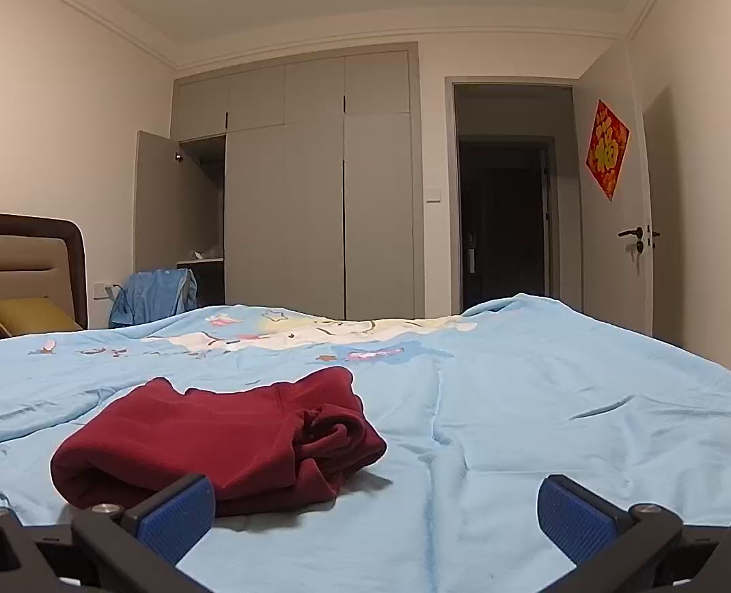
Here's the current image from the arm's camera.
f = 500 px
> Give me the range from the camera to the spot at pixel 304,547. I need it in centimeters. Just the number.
26.6
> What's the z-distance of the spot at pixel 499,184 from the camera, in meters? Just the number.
4.704
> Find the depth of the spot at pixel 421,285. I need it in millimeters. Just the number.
3258
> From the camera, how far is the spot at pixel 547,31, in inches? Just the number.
120.7
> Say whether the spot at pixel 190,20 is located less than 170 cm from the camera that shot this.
No.
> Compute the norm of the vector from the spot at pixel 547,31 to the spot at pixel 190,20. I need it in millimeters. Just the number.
2570
